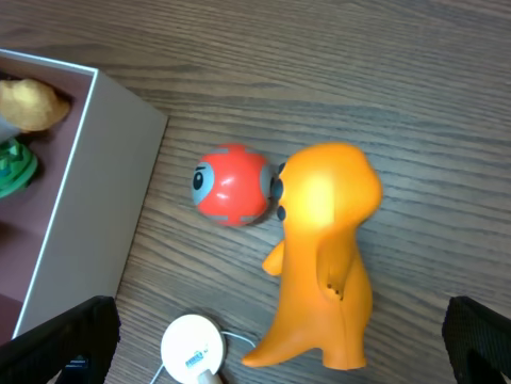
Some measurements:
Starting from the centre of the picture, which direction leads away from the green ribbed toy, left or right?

Right.

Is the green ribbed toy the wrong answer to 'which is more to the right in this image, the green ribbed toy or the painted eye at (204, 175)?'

Yes.

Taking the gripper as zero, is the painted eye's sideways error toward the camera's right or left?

Left.

